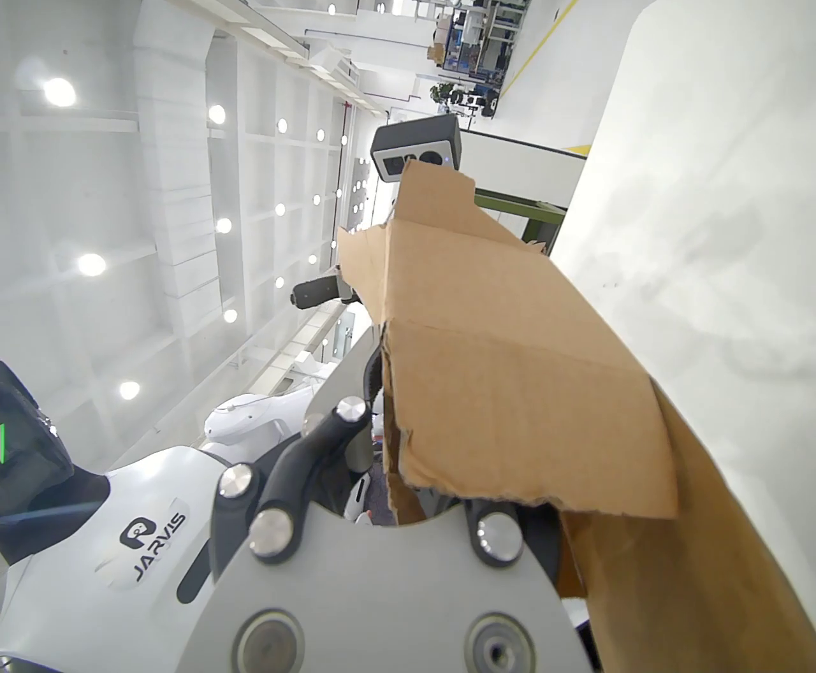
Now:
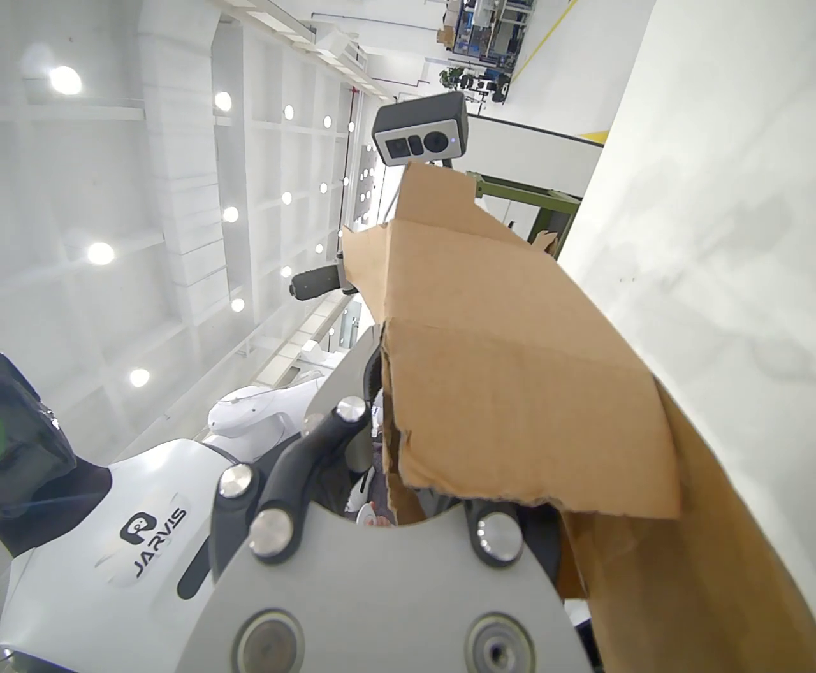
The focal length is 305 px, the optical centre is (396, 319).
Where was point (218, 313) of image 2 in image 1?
[211, 324]
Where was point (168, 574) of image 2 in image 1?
[168, 578]
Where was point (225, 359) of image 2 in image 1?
[217, 370]
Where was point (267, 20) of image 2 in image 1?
[261, 35]
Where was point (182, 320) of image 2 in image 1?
[174, 331]
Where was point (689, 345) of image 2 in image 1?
[667, 344]
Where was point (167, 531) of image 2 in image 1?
[166, 536]
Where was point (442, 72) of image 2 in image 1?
[433, 88]
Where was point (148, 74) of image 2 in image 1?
[143, 88]
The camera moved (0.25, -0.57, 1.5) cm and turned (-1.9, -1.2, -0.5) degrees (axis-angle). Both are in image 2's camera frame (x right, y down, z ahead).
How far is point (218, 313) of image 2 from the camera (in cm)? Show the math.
Same point in image 1: (211, 324)
Lens distortion: small
Without the rotation = (211, 324) rotated by (1.9, 1.2, 0.5) degrees = (220, 312)
Shift in x = 220 - 218 = 2 px, too small to triangulate
Depth ≈ 497.2 cm
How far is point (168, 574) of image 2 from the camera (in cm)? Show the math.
Same point in image 1: (168, 578)
Lens distortion: too large to triangulate
Depth ≈ 28.6 cm
